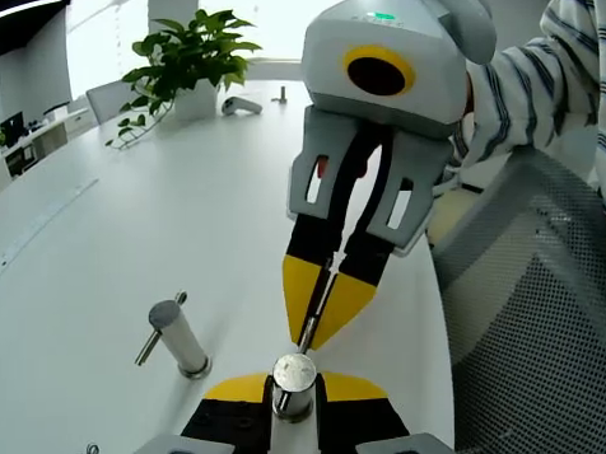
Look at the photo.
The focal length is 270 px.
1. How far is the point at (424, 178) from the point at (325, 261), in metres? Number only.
0.066
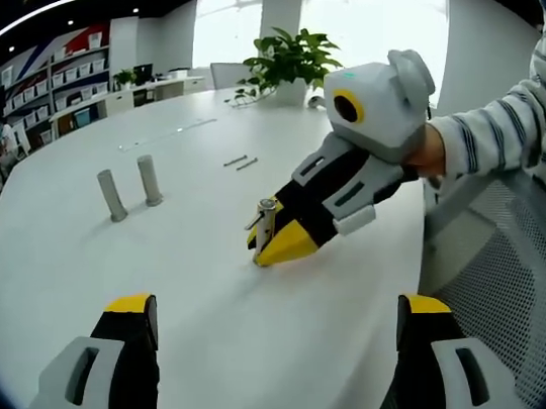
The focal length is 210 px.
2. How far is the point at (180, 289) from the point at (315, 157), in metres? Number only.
0.170
